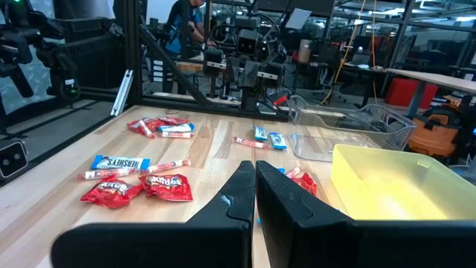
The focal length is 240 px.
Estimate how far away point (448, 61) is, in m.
4.138
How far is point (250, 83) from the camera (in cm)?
57.1
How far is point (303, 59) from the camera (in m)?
3.686
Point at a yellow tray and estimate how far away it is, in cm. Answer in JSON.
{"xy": [396, 185], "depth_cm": 46.8}
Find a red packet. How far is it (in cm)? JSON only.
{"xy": [169, 186], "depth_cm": 37.3}
